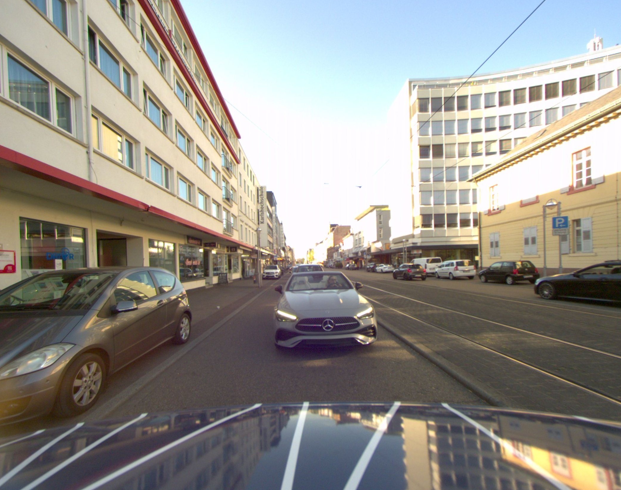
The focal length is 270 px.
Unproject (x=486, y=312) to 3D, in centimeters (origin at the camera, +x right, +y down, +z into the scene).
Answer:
(519, 202, 790)

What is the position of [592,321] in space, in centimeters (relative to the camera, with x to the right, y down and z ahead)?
(689, 189, 656)

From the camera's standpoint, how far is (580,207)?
1629 cm

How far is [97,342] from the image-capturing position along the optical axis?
9.86 feet

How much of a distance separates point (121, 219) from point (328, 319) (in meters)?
8.54

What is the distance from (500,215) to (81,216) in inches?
1055

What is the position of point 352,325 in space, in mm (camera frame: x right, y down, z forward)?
(676, 1293, 4248)

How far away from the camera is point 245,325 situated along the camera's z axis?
24.9 feet

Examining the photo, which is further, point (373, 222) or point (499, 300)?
point (373, 222)

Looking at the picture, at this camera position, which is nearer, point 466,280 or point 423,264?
point 466,280

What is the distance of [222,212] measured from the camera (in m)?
23.3

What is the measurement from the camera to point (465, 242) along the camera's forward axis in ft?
124

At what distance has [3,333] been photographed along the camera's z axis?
2.74 meters

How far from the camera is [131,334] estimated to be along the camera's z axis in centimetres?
366

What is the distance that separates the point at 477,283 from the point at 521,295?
6829mm

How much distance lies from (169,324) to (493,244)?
2616cm

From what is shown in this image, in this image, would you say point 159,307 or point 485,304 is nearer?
point 159,307

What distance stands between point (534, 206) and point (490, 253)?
5.49 m

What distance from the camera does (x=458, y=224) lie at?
38.2 m

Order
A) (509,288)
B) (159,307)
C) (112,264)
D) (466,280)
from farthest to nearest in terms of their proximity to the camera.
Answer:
(466,280) > (509,288) > (112,264) > (159,307)

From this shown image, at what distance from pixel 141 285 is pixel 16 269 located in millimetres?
4375

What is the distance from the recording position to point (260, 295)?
14.9 metres

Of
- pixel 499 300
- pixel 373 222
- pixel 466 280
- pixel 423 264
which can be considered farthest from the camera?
pixel 373 222
